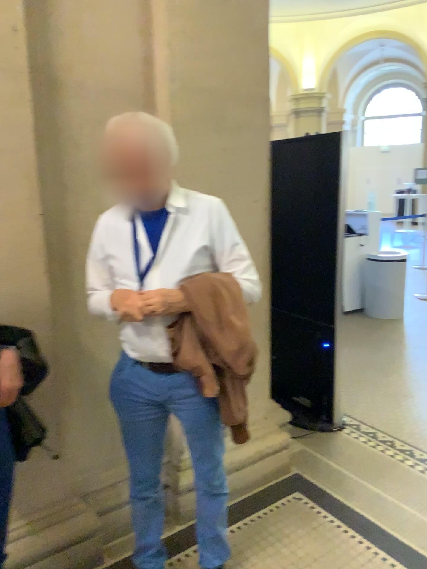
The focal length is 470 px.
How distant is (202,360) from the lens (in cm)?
139

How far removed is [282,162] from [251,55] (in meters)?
0.94

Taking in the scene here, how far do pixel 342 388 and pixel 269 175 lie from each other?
190cm

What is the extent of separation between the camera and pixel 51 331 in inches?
74.0

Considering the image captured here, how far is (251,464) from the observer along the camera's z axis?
2432mm

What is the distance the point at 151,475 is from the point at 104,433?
0.49 m

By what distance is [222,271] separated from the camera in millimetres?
1517

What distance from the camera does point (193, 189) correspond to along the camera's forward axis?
6.79ft

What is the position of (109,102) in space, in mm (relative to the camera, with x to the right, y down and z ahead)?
(-422, -723, 1890)

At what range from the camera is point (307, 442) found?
286 cm

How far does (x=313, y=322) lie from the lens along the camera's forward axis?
303cm

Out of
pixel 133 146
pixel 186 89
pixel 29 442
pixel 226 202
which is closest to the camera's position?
pixel 133 146

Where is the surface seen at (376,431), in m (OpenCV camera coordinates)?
(1.01, 0.93, 2.95)

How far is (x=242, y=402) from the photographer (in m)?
1.50

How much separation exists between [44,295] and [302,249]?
5.69 ft

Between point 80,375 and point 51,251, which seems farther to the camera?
point 80,375

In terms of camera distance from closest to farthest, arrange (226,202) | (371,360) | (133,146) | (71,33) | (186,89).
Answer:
1. (133,146)
2. (71,33)
3. (186,89)
4. (226,202)
5. (371,360)

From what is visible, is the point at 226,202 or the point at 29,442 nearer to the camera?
the point at 29,442

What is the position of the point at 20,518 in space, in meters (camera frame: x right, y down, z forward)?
(-0.74, 0.90, 1.80)

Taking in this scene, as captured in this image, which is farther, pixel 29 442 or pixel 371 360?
pixel 371 360

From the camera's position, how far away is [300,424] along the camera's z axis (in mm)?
3039

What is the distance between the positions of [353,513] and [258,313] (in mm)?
1043

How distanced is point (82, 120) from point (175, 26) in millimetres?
544
